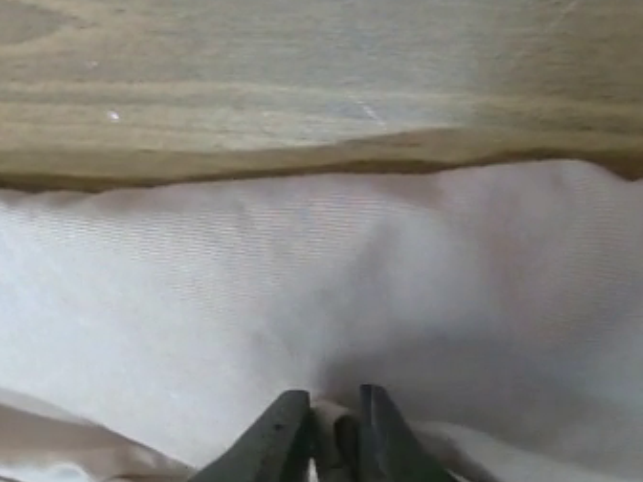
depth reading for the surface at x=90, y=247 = 16.1 cm.
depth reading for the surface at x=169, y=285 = 15.6 cm.
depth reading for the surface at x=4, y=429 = 23.4 cm.
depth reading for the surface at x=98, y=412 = 20.0 cm.
